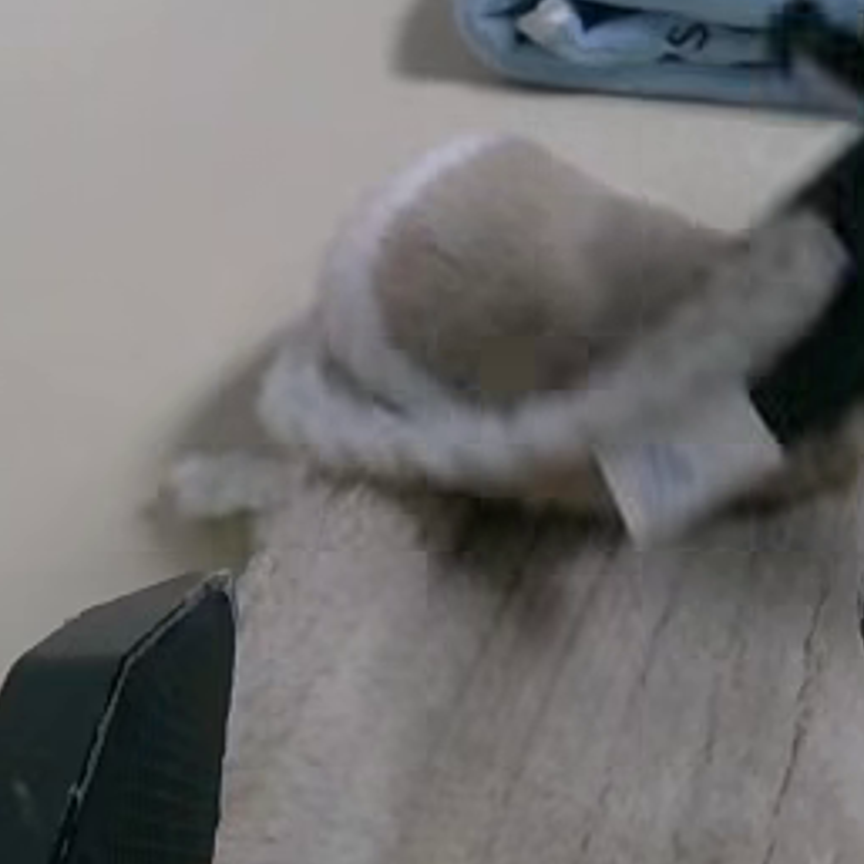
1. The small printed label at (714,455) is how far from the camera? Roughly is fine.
8in.
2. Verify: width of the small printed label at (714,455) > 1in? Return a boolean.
False
